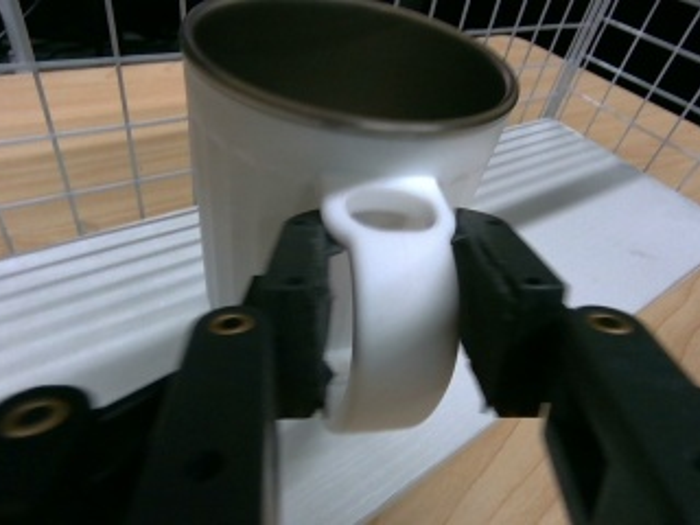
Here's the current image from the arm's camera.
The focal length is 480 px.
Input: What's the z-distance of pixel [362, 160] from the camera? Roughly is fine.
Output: Roughly 4in.
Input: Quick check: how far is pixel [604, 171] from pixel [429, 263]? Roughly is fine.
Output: Roughly 12in.
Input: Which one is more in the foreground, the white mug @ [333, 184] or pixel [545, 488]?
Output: The white mug @ [333, 184].
